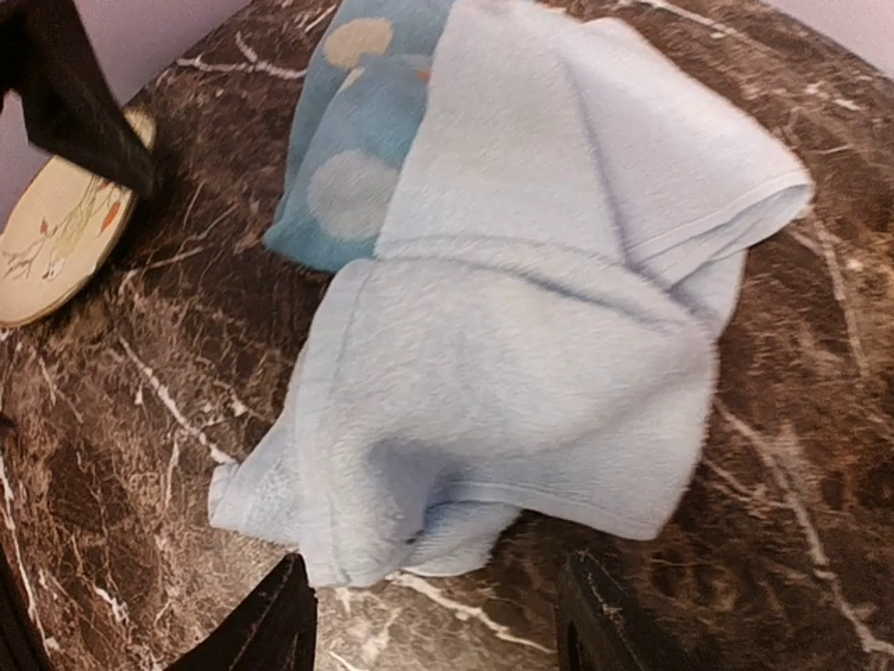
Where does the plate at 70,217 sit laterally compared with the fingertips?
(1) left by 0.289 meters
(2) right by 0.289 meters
(1)
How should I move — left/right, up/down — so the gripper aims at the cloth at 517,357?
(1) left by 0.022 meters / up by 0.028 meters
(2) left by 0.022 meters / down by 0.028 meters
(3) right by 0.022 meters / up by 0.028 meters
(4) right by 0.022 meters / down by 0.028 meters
(3)
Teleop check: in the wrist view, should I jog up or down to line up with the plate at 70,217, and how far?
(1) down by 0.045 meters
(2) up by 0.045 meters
(2)
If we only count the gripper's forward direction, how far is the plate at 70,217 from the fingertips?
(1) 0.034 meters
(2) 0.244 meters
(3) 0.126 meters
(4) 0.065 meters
(2)
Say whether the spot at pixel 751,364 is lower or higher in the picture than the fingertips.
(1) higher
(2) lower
(1)
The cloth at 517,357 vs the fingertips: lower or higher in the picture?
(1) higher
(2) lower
(1)
